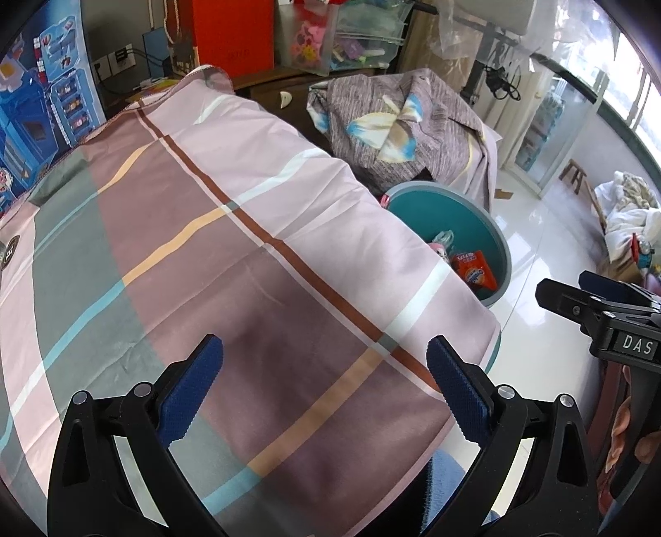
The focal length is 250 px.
- Can you tell if pixel (200, 181) is more than 20 in away from the camera?
(1) No (2) Yes
- 1
- Checking: how far is pixel (503, 93) from pixel (362, 257)?
(1) 32.0 in (2) 55.4 in (3) 166.0 in (4) 95.9 in
- 1
- I'd like the distance from the camera to pixel (349, 202).
(1) 20.3 in (2) 9.3 in (3) 44.5 in
- 2
